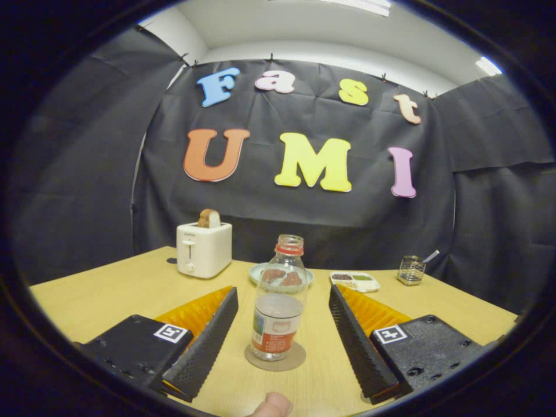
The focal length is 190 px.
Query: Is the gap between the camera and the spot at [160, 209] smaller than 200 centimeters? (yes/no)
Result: yes
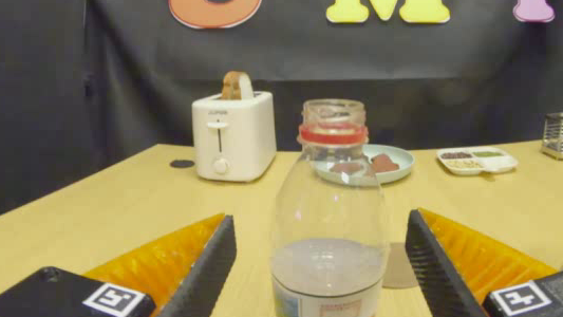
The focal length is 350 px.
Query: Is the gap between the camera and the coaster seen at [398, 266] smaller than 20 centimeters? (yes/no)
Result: no
